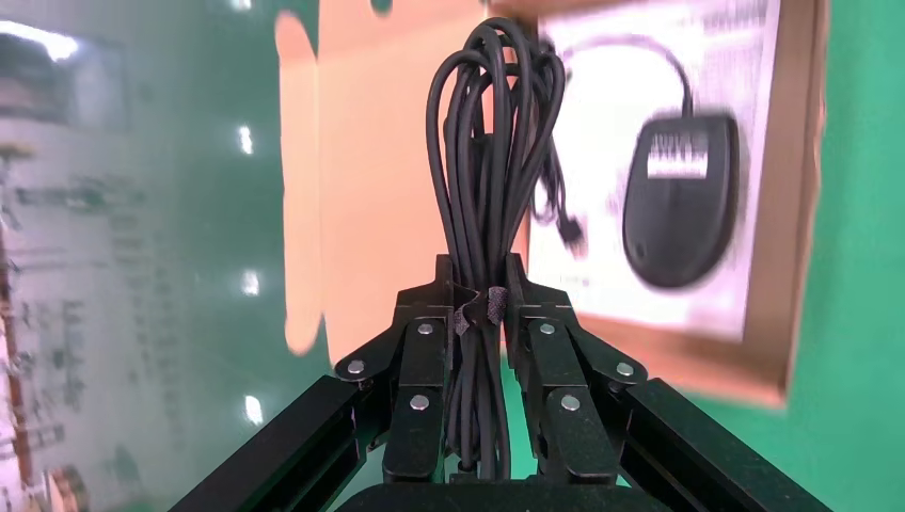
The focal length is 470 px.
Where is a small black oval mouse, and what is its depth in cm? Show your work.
Pixel: (683, 176)
Edge pixels: (674, 287), (686, 117)
Apparent size = √((686 - 674)² + (287 - 117)²) = 170 px
Physical size ≈ 10.2 cm
Distance = focal length × physical size / apparent size = 470 × 10.2 / 170 = 28.2 cm
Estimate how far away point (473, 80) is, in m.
0.151
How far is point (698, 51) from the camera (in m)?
0.263
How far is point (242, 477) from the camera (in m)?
0.078
